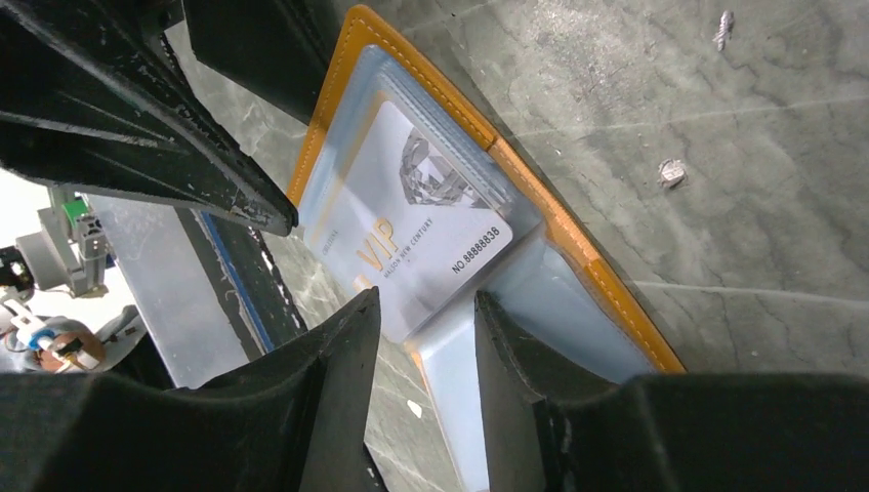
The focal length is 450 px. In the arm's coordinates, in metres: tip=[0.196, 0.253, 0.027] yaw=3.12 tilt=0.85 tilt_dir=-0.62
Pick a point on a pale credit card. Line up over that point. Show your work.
Pale credit card: pixel (408, 233)
Where the gripper would land: (434, 294)
Error right in the image ≈ -0.010 m
Error up in the image ≈ 0.020 m
Image right, in the arm's axes = (cos(yaw), sin(yaw)) = (cos(3.12), sin(3.12)) = (-1.000, 0.022)
Image up, in the arm's axes = (-sin(yaw), cos(yaw)) = (-0.022, -1.000)
Move = error right · image right + error up · image up = -0.010 · (-1.000, 0.022) + 0.020 · (-0.022, -1.000) = (0.010, -0.020) m
Target = tip + move = (0.196, 0.253) + (0.010, -0.020) = (0.206, 0.233) m
Length of the move = √(0.010² + (-0.020)²) = 0.022 m
Already lined up (within 0.02 m)? 0.022 ≥ 0.02, so no
